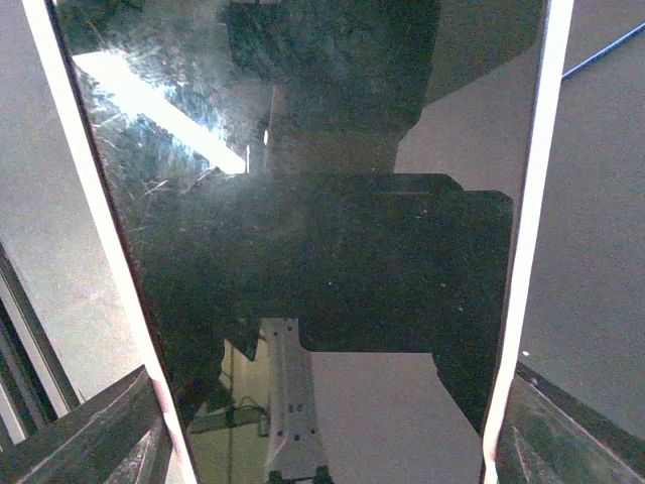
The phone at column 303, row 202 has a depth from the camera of 7.2 cm.
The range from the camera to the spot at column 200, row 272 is 7.5 cm.
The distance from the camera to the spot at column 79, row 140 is 6.3 cm.
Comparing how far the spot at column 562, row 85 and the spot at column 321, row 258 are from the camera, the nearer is the spot at column 321, row 258.
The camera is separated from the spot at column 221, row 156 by 6.7 cm.
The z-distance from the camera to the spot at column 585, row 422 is 6.2 cm.
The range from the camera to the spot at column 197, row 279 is 7.6 cm.
